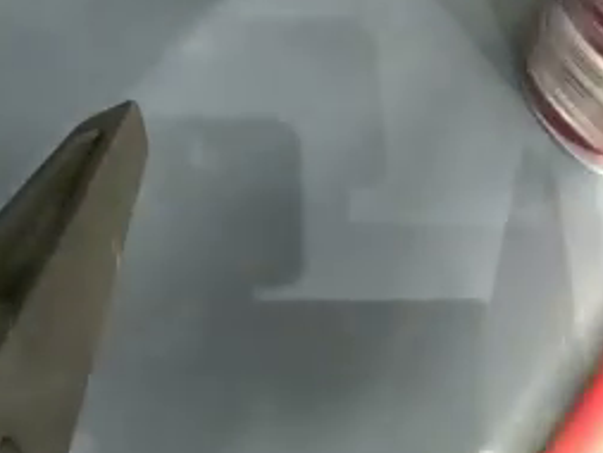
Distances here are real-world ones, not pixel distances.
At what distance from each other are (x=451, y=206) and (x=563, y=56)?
0.05 meters

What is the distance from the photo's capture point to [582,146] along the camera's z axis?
0.20 metres

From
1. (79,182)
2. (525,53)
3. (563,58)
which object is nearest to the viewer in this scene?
(79,182)

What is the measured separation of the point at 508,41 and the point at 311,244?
82 mm

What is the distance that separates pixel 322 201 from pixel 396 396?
0.05m

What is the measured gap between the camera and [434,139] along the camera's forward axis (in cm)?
21.3

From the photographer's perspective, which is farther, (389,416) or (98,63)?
(98,63)

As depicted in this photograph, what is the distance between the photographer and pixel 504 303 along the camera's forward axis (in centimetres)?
19.8

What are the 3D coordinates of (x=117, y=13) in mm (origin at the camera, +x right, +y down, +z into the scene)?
(-54, -63, 234)

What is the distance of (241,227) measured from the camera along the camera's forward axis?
212 mm

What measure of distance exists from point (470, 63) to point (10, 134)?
0.13 metres

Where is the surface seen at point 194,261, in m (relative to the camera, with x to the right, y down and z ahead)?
(-0.027, 0.009, 0.210)

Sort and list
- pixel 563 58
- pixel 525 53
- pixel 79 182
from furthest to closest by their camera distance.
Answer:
1. pixel 525 53
2. pixel 563 58
3. pixel 79 182

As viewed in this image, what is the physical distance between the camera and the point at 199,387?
0.20 m

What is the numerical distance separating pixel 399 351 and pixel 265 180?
5.8 centimetres

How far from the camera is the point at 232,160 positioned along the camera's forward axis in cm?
21.8

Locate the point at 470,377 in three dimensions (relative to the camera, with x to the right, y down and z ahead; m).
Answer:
(0.042, 0.038, 0.194)

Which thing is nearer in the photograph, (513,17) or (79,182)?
(79,182)

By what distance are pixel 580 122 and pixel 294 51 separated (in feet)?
0.28

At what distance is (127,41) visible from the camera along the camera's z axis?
0.23 m

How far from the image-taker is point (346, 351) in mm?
199

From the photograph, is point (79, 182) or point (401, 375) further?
point (401, 375)

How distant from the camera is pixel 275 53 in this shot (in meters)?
0.23
